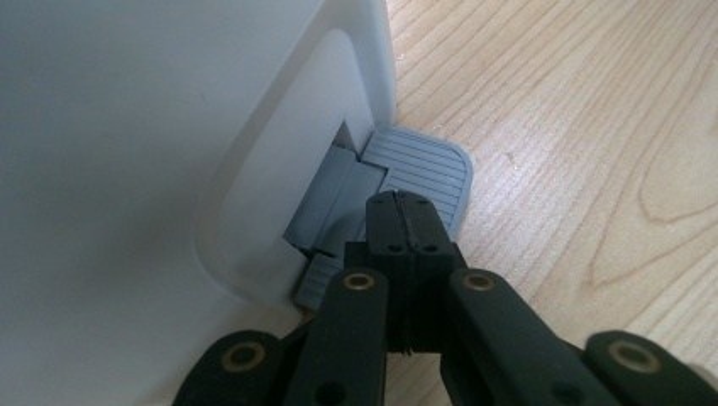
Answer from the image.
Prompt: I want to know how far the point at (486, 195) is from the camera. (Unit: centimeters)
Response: 12.4 cm.

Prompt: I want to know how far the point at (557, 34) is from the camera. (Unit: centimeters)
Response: 14.6 cm.

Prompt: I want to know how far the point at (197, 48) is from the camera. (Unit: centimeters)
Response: 5.0 cm.

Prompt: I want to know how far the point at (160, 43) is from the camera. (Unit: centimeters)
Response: 4.7 cm.

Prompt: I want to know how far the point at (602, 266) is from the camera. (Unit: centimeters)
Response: 10.8 cm.

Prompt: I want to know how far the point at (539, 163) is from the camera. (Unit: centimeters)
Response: 12.5 cm.

